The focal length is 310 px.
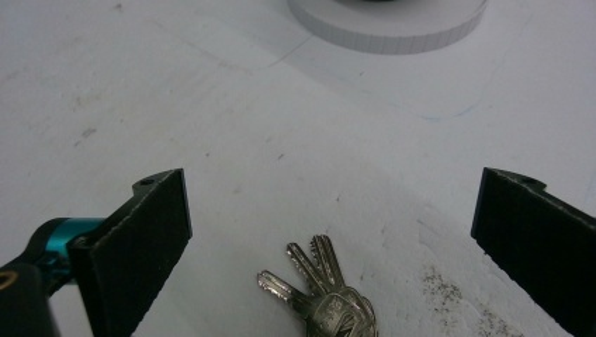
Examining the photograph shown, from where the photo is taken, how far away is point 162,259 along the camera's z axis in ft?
0.251

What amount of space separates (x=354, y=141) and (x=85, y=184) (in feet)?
0.528

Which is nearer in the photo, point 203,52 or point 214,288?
point 214,288

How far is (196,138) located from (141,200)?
0.416 feet

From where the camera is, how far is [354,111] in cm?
19.9

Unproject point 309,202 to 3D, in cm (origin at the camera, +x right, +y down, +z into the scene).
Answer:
(0.7, 1.9, 16.6)

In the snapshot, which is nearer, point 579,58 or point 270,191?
point 270,191

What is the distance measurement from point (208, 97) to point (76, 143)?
0.087 meters

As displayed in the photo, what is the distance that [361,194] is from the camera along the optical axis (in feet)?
0.552

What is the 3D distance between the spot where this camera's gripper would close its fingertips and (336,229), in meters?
0.053

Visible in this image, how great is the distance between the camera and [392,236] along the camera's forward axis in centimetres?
15.5

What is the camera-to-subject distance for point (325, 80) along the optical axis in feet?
0.704

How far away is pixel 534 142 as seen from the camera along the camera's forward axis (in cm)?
18.3

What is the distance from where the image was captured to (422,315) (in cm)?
13.6

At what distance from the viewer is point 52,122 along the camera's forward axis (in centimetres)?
20.2

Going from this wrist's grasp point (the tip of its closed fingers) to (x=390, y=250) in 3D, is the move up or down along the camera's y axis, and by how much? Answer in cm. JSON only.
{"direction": "down", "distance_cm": 3.4}

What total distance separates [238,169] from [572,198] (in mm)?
184

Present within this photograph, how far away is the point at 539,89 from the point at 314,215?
17.8 cm

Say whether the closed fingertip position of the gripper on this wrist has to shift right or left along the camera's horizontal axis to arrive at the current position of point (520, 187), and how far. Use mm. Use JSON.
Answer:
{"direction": "right", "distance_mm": 47}

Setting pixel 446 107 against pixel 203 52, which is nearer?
pixel 446 107

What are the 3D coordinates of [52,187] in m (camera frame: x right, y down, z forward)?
(-0.142, 0.011, 0.176)

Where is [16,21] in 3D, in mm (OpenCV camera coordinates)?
(-246, -128, 266)

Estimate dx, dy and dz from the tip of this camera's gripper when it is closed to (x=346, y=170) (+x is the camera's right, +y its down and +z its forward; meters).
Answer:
(0.019, -0.005, 0.064)

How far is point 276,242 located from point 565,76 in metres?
0.228

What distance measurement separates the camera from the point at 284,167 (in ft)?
0.585

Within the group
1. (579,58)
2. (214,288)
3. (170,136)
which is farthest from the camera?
(579,58)

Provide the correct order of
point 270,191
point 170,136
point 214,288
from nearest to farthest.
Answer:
point 214,288
point 270,191
point 170,136
